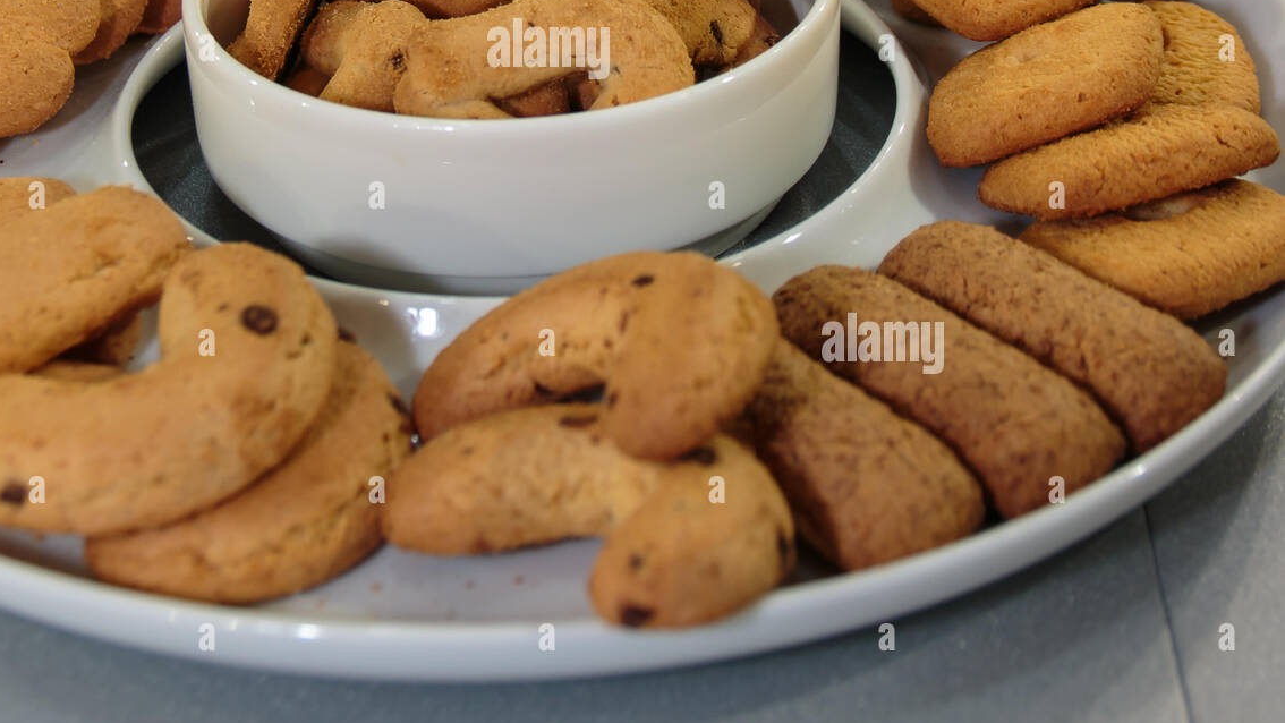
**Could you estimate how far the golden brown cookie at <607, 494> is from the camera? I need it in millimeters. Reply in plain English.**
In this image, the depth of the golden brown cookie at <607, 494> is roughly 401 millimeters.

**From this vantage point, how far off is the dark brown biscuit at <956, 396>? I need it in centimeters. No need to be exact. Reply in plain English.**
The z-distance from the camera to the dark brown biscuit at <956, 396> is 42 centimeters.

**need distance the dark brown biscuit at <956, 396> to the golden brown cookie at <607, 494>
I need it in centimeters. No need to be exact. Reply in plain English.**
Between the dark brown biscuit at <956, 396> and the golden brown cookie at <607, 494>, the distance is 6 centimeters.

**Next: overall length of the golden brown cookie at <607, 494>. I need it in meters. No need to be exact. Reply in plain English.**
The true length of the golden brown cookie at <607, 494>, not its pixel size, is 0.06 meters.

